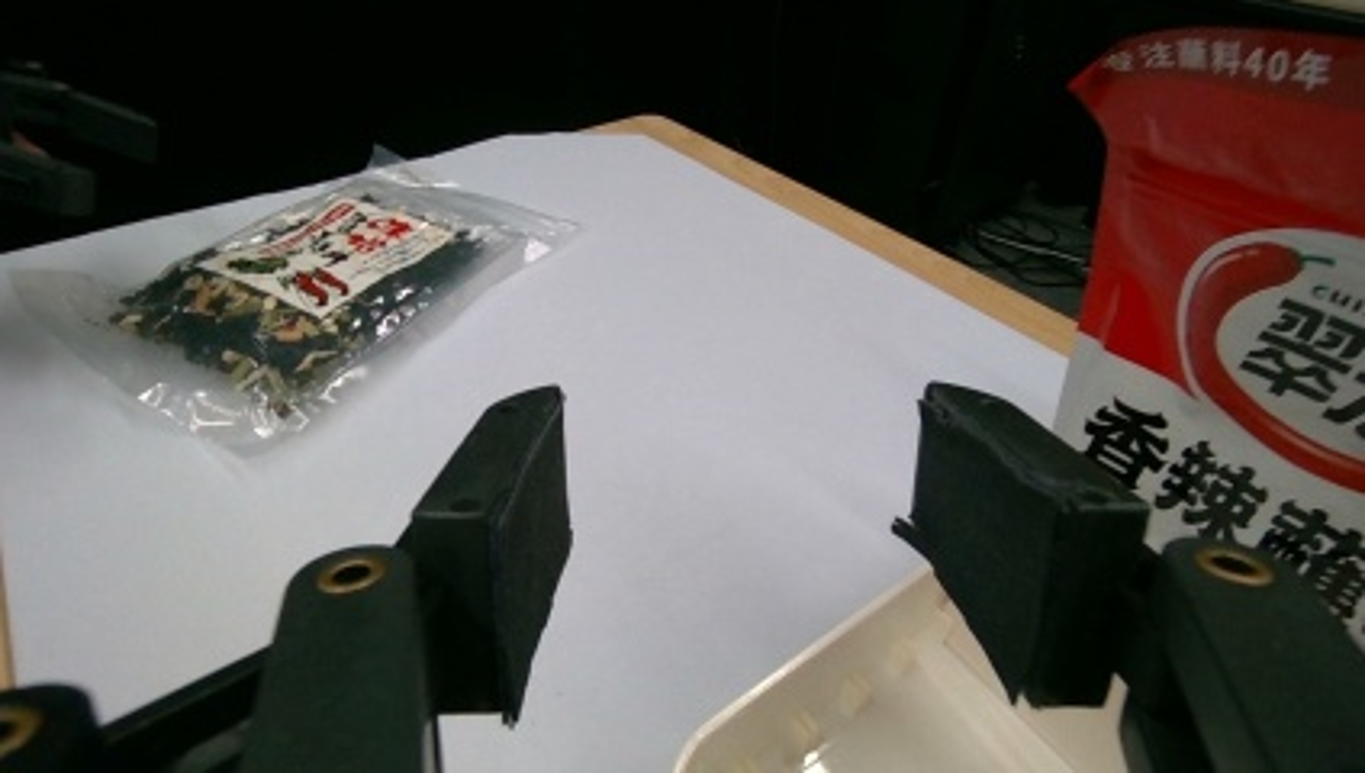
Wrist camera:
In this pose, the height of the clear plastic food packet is 0.027 meters.
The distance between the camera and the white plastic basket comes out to 0.260 meters.
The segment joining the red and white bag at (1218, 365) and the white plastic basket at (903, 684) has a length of 0.150 meters.
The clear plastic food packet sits 0.379 meters from the camera.
